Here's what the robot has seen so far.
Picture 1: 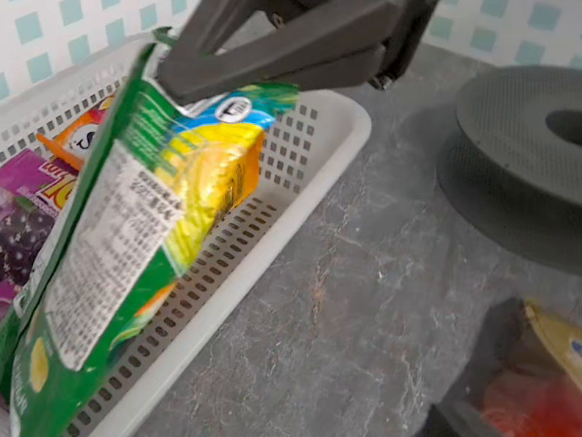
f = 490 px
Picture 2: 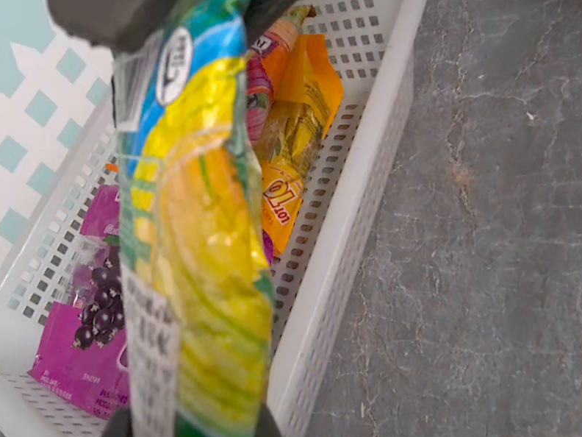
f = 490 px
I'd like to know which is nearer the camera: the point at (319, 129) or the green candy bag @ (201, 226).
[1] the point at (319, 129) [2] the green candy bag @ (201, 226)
2
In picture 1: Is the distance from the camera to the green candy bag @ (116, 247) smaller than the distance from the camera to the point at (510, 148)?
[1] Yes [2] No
1
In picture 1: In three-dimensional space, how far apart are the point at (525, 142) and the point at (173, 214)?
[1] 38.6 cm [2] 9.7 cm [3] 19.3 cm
1
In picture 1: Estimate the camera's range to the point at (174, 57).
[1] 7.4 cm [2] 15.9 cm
2
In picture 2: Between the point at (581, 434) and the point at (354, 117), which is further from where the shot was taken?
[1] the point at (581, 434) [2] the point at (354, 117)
2
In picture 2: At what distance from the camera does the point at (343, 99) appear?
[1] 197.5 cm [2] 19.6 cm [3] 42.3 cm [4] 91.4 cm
3
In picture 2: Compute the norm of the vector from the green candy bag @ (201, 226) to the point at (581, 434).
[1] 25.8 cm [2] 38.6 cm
1
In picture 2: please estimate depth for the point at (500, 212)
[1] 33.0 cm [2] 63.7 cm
1
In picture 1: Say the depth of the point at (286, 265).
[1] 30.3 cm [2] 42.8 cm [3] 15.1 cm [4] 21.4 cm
2
